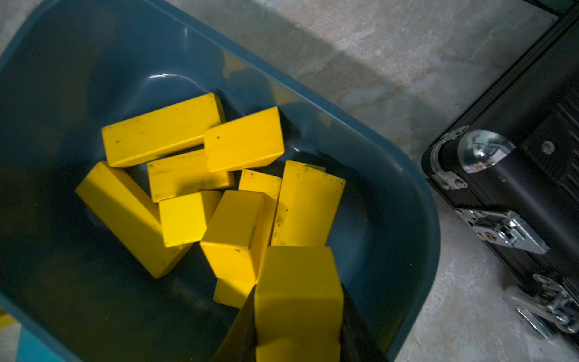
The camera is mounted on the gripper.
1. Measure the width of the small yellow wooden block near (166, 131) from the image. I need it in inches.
Approximately 1.2in.
